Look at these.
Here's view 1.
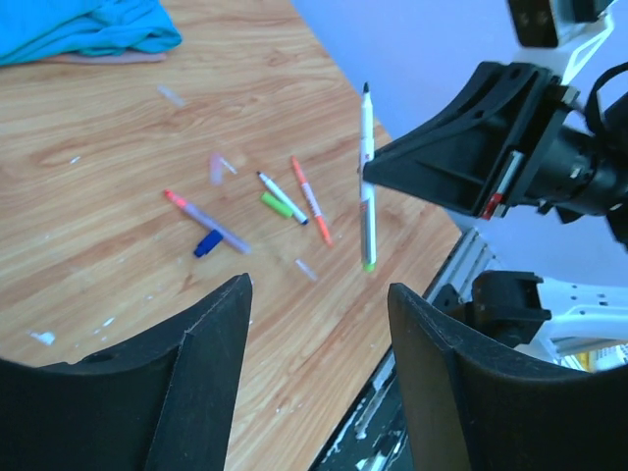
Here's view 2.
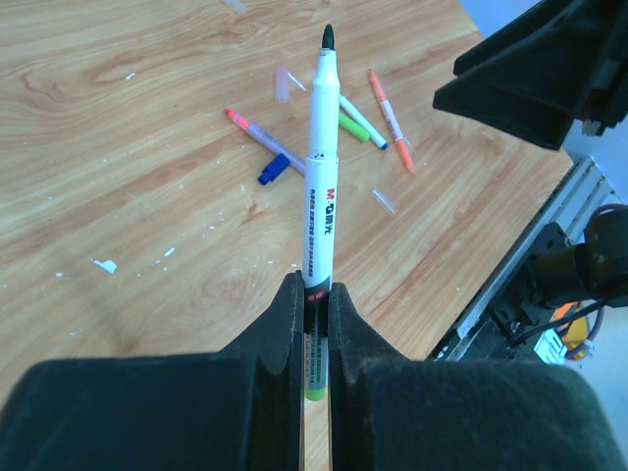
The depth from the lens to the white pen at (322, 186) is 113 mm.
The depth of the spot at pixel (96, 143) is 283 mm.
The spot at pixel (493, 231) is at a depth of 461 mm.
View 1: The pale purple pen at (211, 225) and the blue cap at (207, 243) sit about 25 mm from each other.
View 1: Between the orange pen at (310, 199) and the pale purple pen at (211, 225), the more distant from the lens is the orange pen.
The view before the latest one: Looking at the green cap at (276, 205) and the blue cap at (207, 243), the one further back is the green cap.
